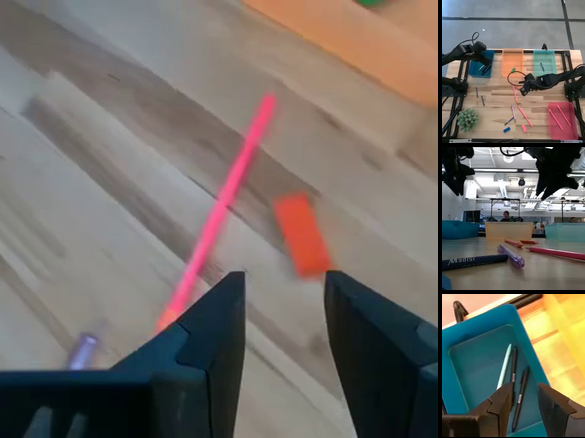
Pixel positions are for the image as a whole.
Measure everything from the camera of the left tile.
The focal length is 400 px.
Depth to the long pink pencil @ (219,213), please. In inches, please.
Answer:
The depth is 10.1 in.
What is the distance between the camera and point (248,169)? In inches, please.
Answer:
It's roughly 10.1 in from the lens.
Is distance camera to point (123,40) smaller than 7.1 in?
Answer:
no
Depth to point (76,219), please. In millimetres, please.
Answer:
It's 290 mm away.
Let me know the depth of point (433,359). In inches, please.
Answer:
Point (433,359) sits about 2.3 in away.
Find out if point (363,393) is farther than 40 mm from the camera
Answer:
yes
